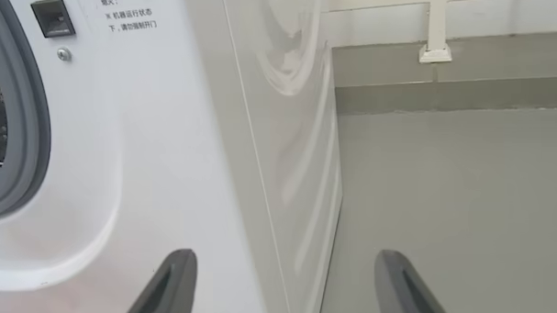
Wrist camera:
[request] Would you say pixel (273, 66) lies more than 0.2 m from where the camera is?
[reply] yes
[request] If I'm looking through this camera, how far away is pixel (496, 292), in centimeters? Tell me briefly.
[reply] Measured from the camera, pixel (496, 292) is 57.8 cm away.
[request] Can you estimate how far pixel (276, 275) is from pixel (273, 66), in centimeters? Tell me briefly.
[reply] Pixel (273, 66) and pixel (276, 275) are 17.7 cm apart.
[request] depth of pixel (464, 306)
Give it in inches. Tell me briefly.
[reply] The z-distance from the camera to pixel (464, 306) is 22.2 in.
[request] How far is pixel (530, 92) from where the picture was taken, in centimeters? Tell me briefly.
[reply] The depth of pixel (530, 92) is 92.7 cm.
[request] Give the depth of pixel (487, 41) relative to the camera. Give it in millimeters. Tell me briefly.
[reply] Seen from the camera, pixel (487, 41) lies at a depth of 1088 mm.
